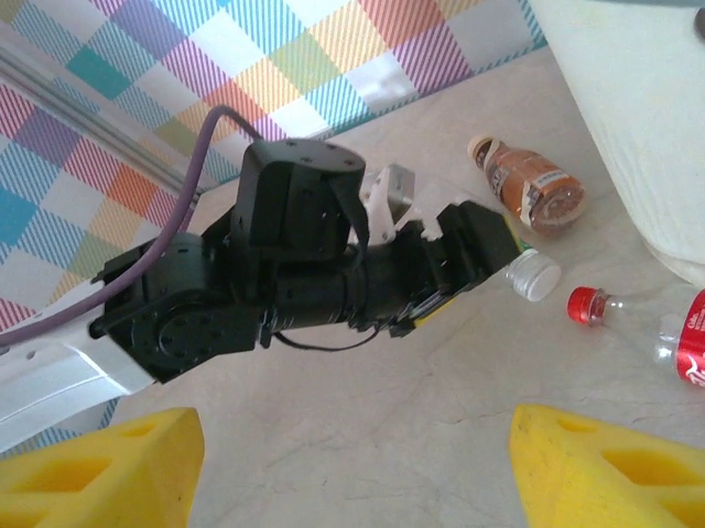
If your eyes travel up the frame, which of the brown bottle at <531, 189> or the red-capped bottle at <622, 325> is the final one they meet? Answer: the brown bottle
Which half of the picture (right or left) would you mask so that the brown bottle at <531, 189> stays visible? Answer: left
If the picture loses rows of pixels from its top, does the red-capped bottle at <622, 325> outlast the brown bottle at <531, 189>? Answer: yes
